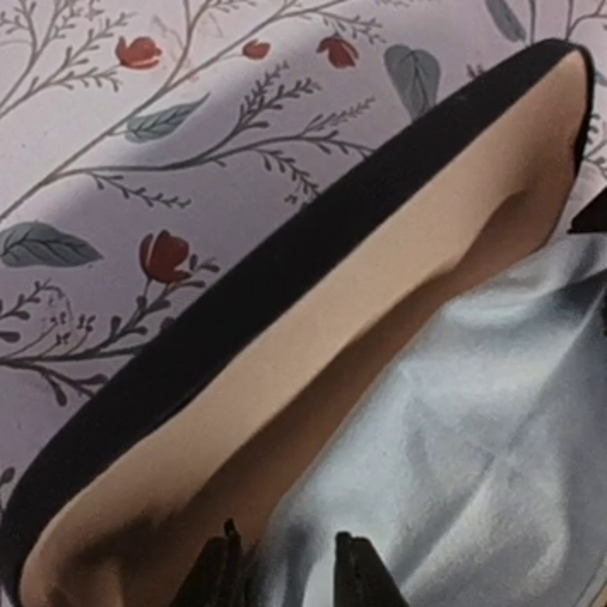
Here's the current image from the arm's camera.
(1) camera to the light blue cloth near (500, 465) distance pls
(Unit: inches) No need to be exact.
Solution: 4 inches.
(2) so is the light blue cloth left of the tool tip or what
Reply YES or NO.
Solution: NO.
